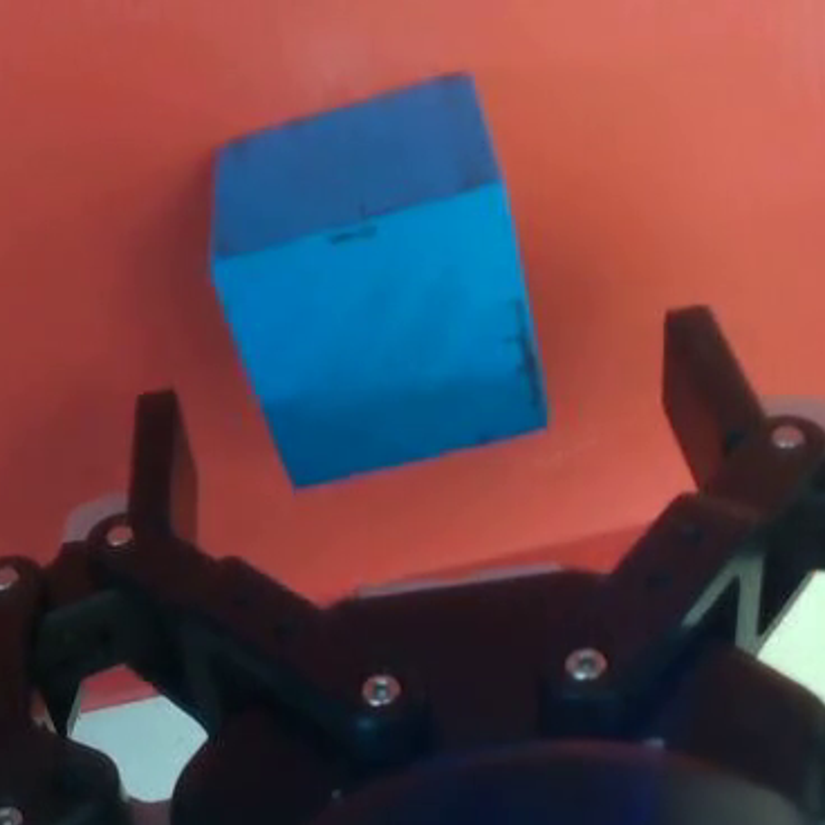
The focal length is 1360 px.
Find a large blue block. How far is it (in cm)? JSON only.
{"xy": [366, 247], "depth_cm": 22.3}
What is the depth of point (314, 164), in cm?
24.5
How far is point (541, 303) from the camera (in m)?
0.289
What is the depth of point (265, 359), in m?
0.237
